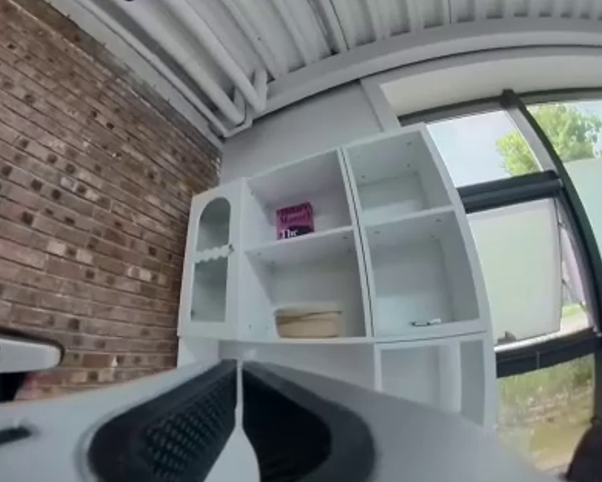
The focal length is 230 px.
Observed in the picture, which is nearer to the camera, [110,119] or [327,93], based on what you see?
[110,119]

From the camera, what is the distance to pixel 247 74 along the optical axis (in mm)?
1391

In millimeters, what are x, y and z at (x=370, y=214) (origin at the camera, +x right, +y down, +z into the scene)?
(288, -108, 977)

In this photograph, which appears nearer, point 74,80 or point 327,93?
point 74,80

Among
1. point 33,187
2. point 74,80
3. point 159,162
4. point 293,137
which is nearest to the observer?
point 33,187

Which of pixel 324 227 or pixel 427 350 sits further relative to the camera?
pixel 324 227

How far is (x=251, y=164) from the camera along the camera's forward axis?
4.682 feet

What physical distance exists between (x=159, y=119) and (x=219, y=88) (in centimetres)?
37.0

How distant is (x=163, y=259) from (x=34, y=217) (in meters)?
0.56

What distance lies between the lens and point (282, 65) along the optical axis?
139.6cm

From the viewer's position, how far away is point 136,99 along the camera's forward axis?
875mm

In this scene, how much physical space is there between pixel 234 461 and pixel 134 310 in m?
0.78

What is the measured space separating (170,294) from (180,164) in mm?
721

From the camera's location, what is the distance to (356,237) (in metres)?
0.70

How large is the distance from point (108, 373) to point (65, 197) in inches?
25.57

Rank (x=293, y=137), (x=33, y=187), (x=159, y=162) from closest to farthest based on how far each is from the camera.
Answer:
1. (x=33, y=187)
2. (x=159, y=162)
3. (x=293, y=137)

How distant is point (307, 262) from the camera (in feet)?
3.23

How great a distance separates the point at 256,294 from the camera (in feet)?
2.78

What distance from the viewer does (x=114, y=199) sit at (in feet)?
2.38

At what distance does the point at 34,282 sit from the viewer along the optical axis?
1.304 ft

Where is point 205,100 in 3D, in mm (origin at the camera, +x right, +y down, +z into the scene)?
(-610, -979, 1372)

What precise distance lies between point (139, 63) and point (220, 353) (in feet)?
5.36

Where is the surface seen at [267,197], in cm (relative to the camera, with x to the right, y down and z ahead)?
(-15.1, -19.9, 105.0)
